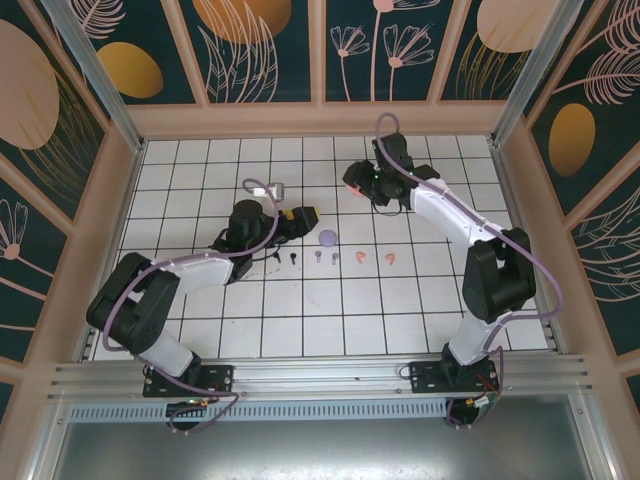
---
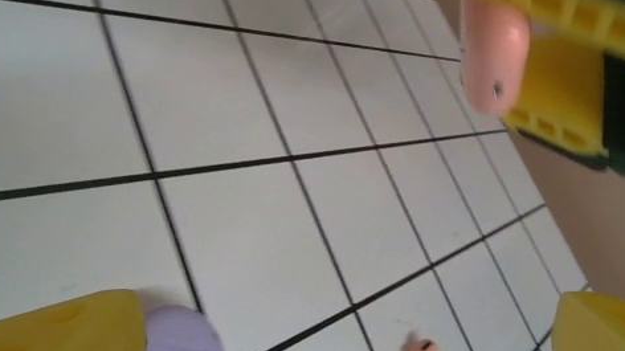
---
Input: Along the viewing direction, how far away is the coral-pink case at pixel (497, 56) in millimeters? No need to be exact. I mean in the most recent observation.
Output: 176 millimetres
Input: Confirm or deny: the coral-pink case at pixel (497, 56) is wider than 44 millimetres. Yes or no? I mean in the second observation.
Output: no
